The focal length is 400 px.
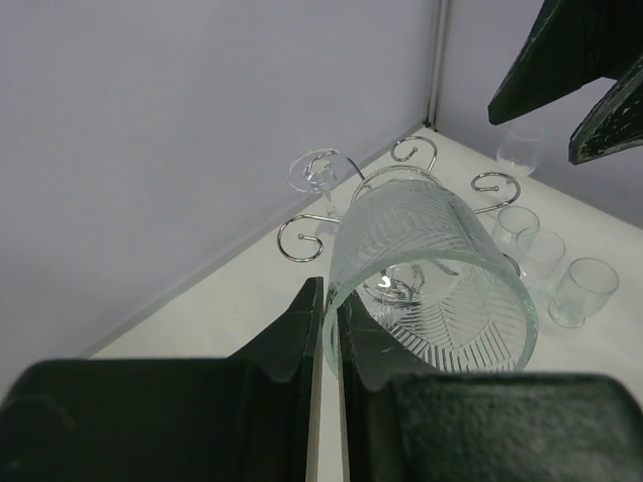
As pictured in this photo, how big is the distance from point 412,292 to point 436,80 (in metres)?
0.961

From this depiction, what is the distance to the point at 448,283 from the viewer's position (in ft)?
0.573

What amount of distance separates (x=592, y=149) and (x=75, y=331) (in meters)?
0.793

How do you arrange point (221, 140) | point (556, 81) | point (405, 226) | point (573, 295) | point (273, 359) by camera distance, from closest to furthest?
point (273, 359) < point (405, 226) < point (556, 81) < point (573, 295) < point (221, 140)

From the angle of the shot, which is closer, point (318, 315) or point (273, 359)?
point (273, 359)

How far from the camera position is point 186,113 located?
0.627 m

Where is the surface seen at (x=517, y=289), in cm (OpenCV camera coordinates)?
(5.9, 1.5, 11.7)

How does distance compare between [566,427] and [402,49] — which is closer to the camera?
[566,427]

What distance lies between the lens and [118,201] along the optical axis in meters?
0.629

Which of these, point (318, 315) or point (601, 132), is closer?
point (318, 315)

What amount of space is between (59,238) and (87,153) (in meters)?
0.143

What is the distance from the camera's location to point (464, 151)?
96.9 cm

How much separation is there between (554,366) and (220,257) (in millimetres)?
637

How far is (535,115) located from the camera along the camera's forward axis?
0.862 meters

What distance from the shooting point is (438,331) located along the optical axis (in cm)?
16.5

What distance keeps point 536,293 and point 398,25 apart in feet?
2.007

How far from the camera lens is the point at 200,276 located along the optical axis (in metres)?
0.802

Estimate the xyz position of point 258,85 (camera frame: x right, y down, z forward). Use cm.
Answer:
(-11.0, -27.1, 68.8)

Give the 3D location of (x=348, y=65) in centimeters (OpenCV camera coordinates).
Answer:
(5.5, -35.8, 80.0)

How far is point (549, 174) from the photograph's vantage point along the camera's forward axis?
3.008ft

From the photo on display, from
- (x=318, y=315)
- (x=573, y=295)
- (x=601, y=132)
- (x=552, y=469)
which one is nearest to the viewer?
(x=552, y=469)

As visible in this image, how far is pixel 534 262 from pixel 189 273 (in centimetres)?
66.1

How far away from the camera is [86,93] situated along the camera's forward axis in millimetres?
521
